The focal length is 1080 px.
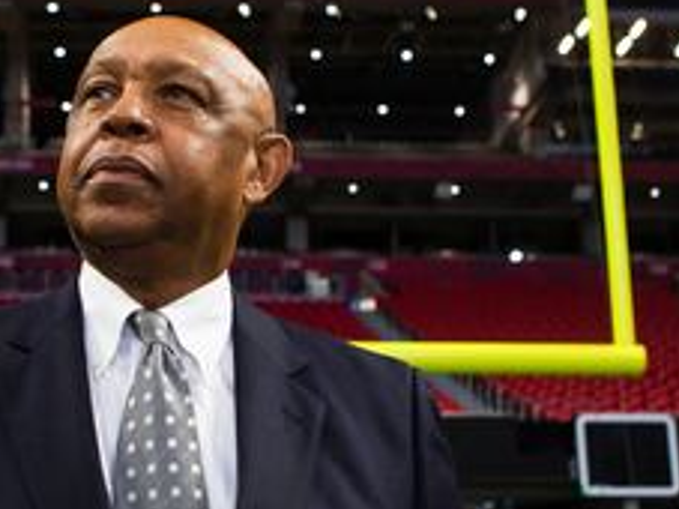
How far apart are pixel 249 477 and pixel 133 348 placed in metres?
0.27

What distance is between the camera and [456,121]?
2563cm

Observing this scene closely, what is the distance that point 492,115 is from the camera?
2486cm

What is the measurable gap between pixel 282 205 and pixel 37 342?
2039cm

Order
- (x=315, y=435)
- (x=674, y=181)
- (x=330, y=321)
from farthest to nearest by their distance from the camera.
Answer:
(x=674, y=181) → (x=330, y=321) → (x=315, y=435)

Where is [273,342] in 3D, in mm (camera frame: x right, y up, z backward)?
(-100, -131, -1609)

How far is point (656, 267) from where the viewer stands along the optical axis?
861 inches

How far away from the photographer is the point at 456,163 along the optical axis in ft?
71.0

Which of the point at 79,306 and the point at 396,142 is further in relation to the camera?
the point at 396,142

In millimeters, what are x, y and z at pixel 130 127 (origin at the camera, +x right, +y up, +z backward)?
(-294, 179, -1502)

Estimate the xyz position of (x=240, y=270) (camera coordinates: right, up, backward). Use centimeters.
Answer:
(-178, -30, -1930)

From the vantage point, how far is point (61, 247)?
70.3 ft

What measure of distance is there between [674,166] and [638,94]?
2.00m

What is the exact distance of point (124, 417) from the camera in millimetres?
1418

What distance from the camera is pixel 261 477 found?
1.37m

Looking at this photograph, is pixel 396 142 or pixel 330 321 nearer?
pixel 330 321

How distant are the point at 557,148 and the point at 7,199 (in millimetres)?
11064

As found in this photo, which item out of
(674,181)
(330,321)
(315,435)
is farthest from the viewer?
(674,181)

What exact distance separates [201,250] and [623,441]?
318cm

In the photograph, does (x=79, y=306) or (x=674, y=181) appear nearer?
(x=79, y=306)

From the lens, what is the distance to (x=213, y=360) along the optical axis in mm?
1551

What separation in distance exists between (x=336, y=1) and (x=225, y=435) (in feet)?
67.8

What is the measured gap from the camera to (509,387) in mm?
15220
